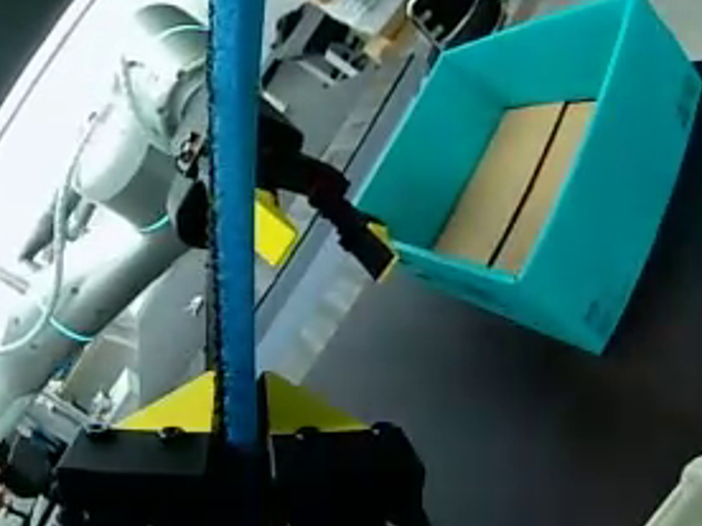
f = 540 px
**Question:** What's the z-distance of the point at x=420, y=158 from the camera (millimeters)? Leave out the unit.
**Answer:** 731

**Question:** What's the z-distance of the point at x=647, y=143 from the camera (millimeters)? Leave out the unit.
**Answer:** 418

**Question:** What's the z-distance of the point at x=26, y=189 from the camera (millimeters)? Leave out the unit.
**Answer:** 4029

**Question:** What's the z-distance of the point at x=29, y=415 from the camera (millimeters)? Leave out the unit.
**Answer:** 1814

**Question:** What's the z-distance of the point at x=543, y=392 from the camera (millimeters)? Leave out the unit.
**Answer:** 473

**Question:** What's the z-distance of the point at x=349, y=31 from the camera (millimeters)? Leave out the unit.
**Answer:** 3270

